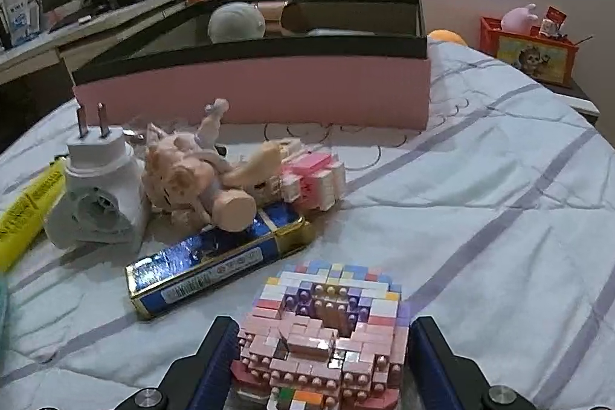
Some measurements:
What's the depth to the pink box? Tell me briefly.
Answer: 0.221 m.
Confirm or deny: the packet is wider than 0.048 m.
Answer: no
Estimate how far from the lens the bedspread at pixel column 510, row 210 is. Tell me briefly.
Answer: Somewhere near 0.158 m.
